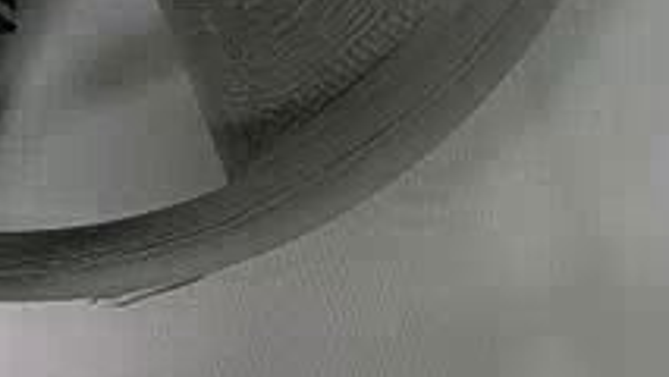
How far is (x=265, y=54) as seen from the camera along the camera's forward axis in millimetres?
172

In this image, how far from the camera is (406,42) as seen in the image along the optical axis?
16.8 cm

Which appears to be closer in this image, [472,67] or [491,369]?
[472,67]

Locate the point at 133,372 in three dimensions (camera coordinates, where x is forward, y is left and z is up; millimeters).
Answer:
(179, 54, -50)

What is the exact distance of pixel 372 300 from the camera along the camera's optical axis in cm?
18.1

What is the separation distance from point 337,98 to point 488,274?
0.062 m

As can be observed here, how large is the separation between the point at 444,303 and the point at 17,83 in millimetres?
130

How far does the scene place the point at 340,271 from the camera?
0.182 m

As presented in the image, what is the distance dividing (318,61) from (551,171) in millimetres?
69

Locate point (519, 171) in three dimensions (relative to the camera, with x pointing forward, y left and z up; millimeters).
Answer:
(185, -50, 4)

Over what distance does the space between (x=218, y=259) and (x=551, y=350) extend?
3.67 inches

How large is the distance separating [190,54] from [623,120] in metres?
0.117

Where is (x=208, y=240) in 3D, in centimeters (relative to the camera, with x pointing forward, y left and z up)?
(14.1, 2.6, -1.1)

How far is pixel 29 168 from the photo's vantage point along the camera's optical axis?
18.1cm

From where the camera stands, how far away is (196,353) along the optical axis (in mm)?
179

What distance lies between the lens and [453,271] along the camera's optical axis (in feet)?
0.595

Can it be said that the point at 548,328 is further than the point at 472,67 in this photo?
Yes

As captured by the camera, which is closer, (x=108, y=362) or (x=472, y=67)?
(x=472, y=67)

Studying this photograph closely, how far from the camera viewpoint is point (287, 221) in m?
0.144

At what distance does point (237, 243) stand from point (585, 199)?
97 millimetres

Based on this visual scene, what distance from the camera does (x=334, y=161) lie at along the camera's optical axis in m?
0.145
